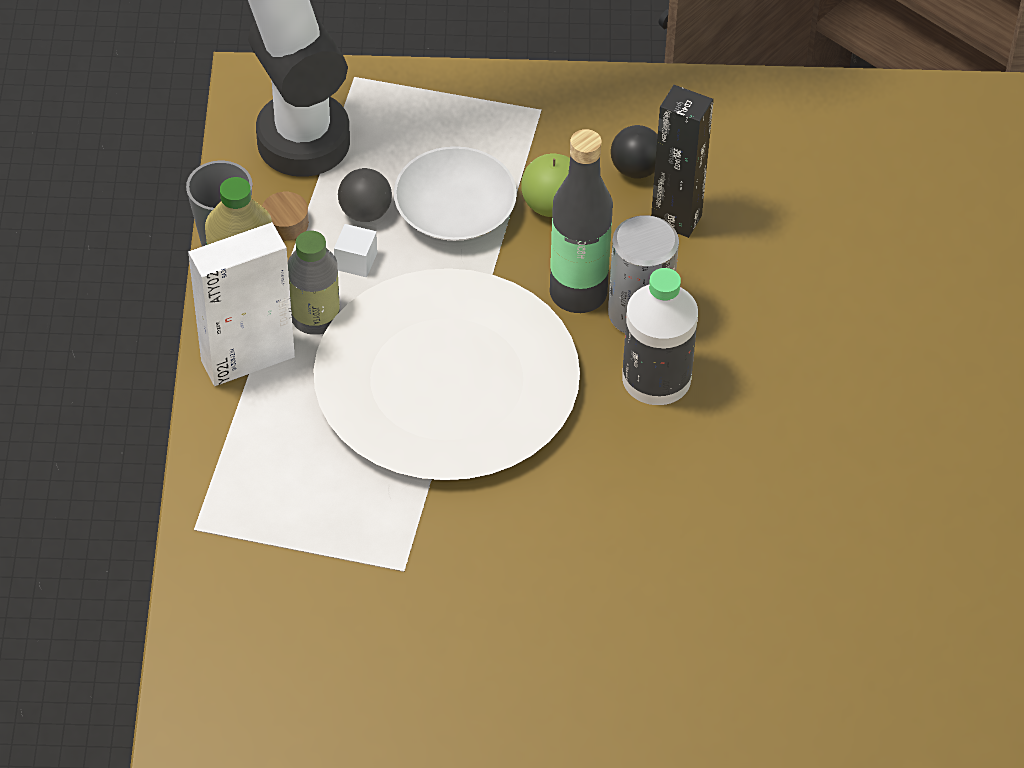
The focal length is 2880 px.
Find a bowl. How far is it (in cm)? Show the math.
Pixel: (455, 193)
Edge pixels: (394, 193), (516, 193)
Size in the image = 516 − 394 = 122 px
True size ≈ 12.8 cm
Depth = focal length × true size ÷ size in the image = 2880 × 12.8 ÷ 122 = 302.2 cm
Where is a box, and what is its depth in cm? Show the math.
Pixel: (242, 303)
Edge pixels: (195, 310), (289, 298)
Size in the image = √((289 − 195)² + (310 − 298)²) = 95 px
True size ≈ 9.4 cm
Depth = focal length × true size ÷ size in the image = 2880 × 9.4 ÷ 95 = 285.0 cm
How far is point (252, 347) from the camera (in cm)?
288.2
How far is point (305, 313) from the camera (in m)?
2.918
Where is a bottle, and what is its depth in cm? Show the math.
Pixel: (581, 230)
Edge pixels: (552, 219), (611, 222)
Size in the image = √((611 − 552)² + (222 − 219)²) = 59 px
True size ≈ 5.9 cm
Depth = focal length × true size ÷ size in the image = 2880 × 5.9 ÷ 59 = 288.0 cm
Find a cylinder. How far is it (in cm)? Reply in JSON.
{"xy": [288, 214], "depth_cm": 301.1}
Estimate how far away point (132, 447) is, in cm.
396.1
